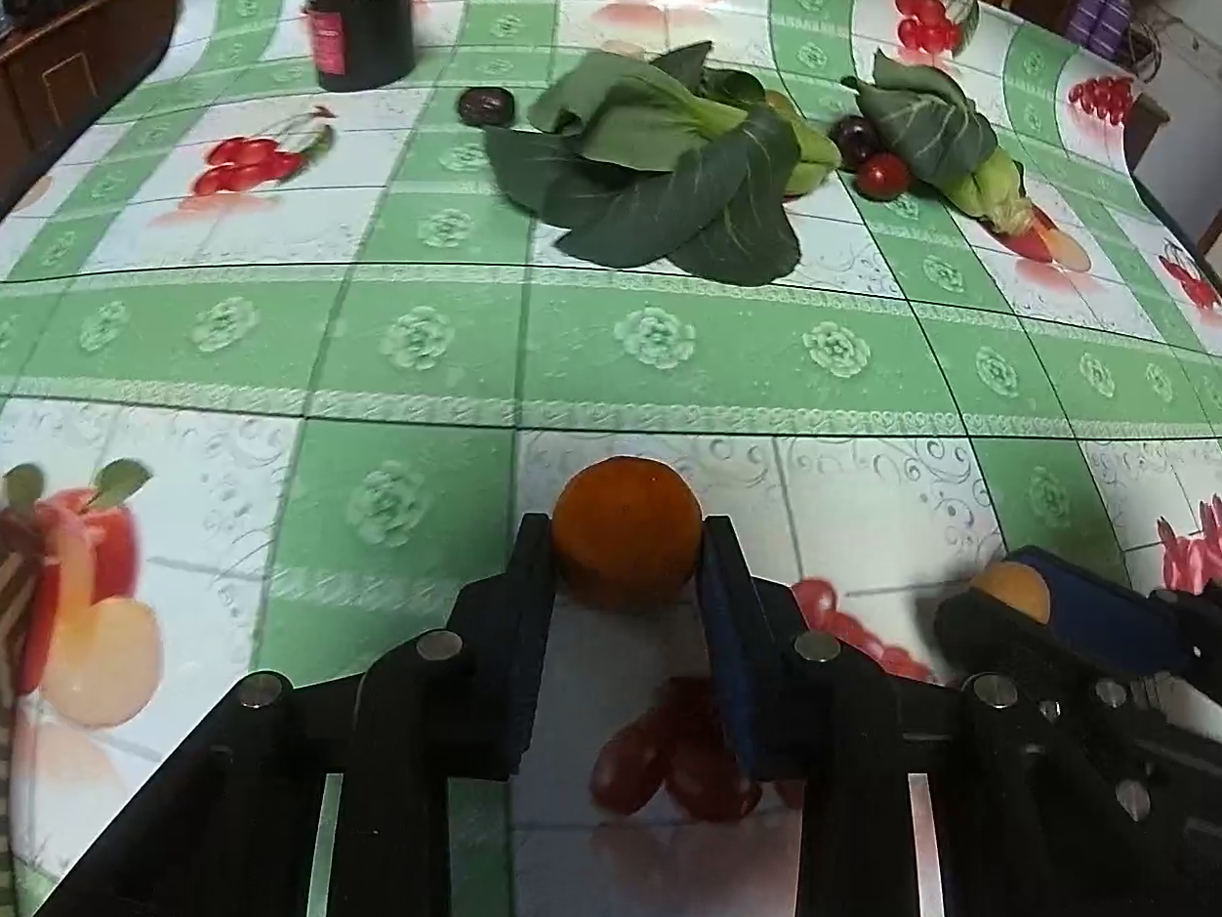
Input: How far into the scene is the red fruit at x=882, y=175, counting from the camera, in centimetres?
Output: 23.6 cm
Input: What is the direct line distance between the dark jar at x=363, y=33 and the leafy green vegetable at x=983, y=185, in centimetres?
Output: 30.6 cm
Input: Estimate how far from the lens the leafy green vegetable at x=983, y=185 is. I need it in centimetres.
Output: 23.2 cm
Input: Hey, which is nearer the camera, the dark jar at x=363, y=33 or the orange at x=627, y=543?
Output: The orange
